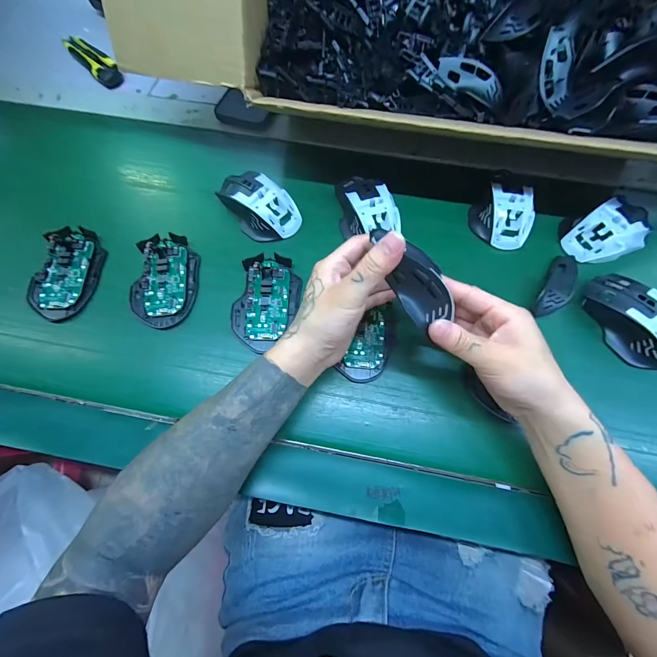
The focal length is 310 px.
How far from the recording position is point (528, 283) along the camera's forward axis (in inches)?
14.07

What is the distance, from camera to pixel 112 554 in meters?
0.221

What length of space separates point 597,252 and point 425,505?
0.353 meters

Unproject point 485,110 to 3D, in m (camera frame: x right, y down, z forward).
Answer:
(0.176, -0.244, 0.349)

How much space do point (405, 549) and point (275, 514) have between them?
17.3 centimetres

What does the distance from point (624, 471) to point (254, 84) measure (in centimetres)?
48.5

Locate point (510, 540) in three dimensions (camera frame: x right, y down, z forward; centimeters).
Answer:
(16.8, 19.6, 28.7)

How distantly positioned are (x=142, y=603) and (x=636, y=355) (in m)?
0.501

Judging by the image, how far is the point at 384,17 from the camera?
0.352 metres

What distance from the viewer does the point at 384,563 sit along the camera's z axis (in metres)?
0.394

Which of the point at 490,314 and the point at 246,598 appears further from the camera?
the point at 246,598

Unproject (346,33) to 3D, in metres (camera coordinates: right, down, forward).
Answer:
(0.020, -0.319, 0.337)

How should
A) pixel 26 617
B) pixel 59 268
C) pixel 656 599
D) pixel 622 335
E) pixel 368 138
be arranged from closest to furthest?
1. pixel 26 617
2. pixel 656 599
3. pixel 622 335
4. pixel 59 268
5. pixel 368 138

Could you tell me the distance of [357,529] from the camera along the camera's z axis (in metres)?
0.414

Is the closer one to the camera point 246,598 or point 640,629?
point 640,629

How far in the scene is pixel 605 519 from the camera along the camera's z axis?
233mm

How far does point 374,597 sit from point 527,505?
0.197 metres

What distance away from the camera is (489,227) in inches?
15.11

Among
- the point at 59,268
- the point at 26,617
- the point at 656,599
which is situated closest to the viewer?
the point at 26,617

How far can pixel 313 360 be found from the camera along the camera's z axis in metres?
0.259

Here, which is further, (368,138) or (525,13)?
(368,138)

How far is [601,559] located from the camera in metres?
0.240

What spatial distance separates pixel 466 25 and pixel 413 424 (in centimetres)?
43.5
